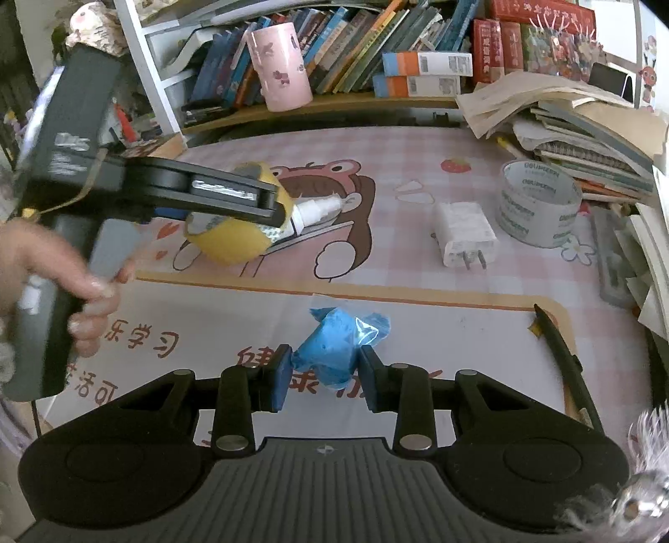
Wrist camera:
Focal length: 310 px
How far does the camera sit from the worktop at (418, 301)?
Depth: 20.7 cm.

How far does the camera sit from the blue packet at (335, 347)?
Depth: 13.0 cm.

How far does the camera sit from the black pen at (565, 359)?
Depth: 14.3 cm.

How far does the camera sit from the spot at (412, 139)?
Depth: 39.6 cm.

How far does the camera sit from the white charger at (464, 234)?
Depth: 20.8 cm.

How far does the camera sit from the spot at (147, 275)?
Depth: 29.4 cm.

